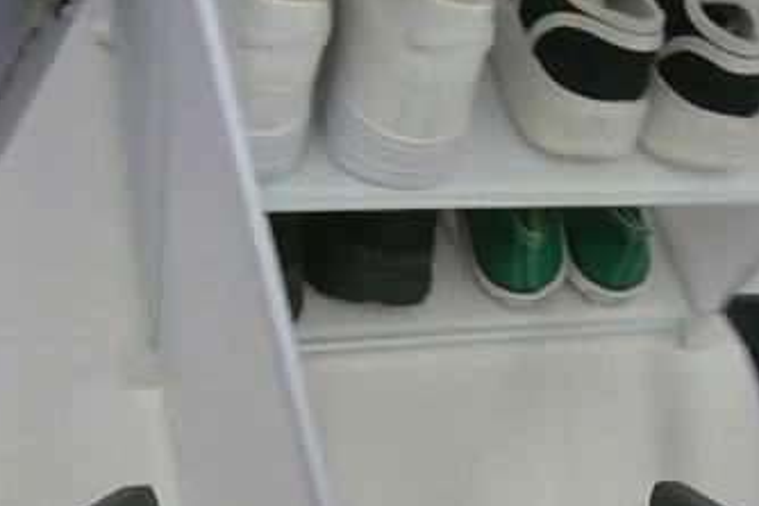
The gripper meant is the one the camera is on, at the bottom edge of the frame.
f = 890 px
How far ahead, along the approach direction, is the black sneaker at (578, 26) from the gripper fingers, in millimetres? 378mm.
How far ahead, along the approach direction, is the white sneaker at (416, 28) from the gripper fingers, in millimetres? 299mm.
Is the black sneaker at (578, 26) right of the gripper or left of it? Right.
How far across, left or right, is the white sneaker at (416, 28) from the jaws, in millimetres? 6mm right.
